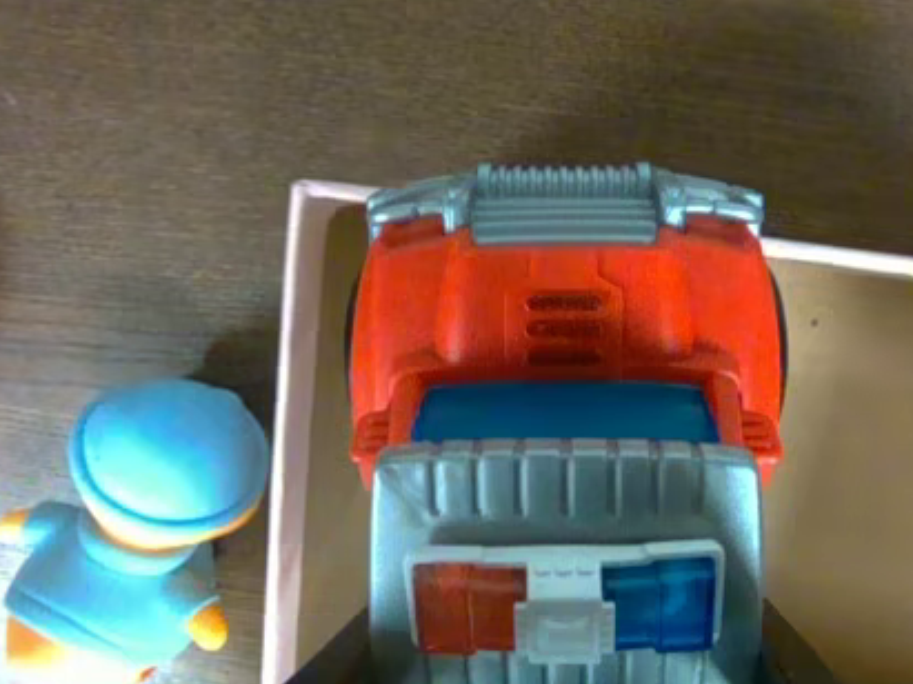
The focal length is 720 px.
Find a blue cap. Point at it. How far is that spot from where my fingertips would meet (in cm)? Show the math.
Where the fingertips would meet: at (540, 637), depth ≈ 9.5 cm
Blue cap: at (172, 456), depth ≈ 20.0 cm
Ahead = object depth − fingertip depth = 20.0 − 9.5 = 10.5 cm
Right of the fingertips ≈ -10.3 cm
Down from the fingertips ≈ -1.2 cm
Distance = √(ahead² + right² + down²) = √(10.5² + (-10.3)² + (-1.2)²) = 14.8 cm
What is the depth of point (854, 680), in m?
0.237
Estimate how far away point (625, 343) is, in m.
0.088
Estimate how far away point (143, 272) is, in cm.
23.6
